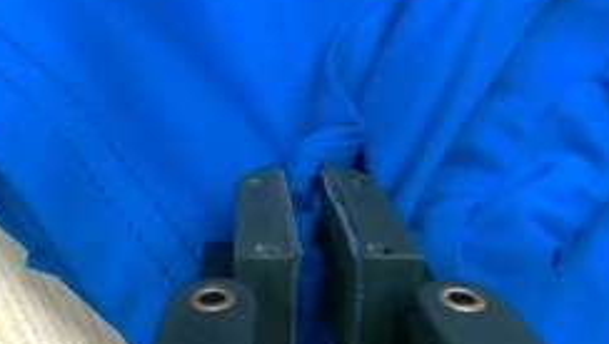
[request] How far from the camera would you say the blue cloth at (225, 33) is?
[reply] 115 millimeters.
[request] Estimate the camera's range to the point at (330, 165).
[reply] 98 millimeters.
[request] Roughly how far is the point at (560, 71) from the blue cloth at (225, 33) in the actual scene?
[reply] 76 millimeters.
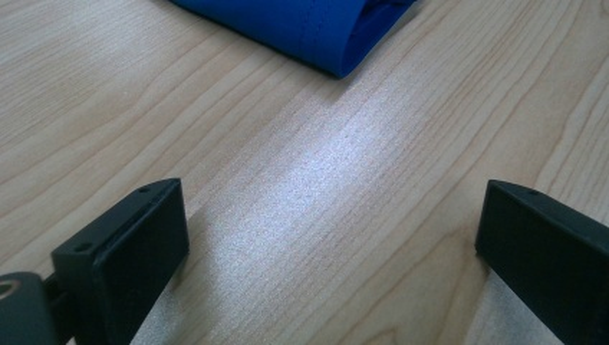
[request] How far from the camera would you say the blue cloth at (316, 28) is?
[reply] 115 millimeters.
[request] Estimate the camera's range to the point at (58, 191).
[reply] 106 millimeters.
[request] Roughly how far is the blue cloth at (316, 28) from the point at (163, 58) in the actual scene?
[reply] 69 millimeters.
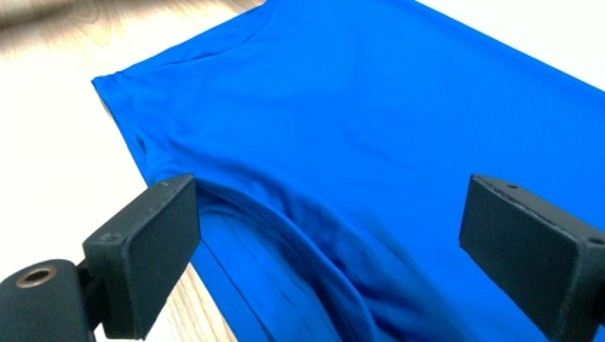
[request] How far from the camera would you say the fabric at (371, 128) is?
[reply] 165 millimeters.
[request] Estimate the camera's range to the point at (334, 318).
[reply] 105 millimeters.
[request] Roughly how far is the point at (343, 126) from the fabric at (371, 128) in the actual scene?
[reply] 15 millimeters.
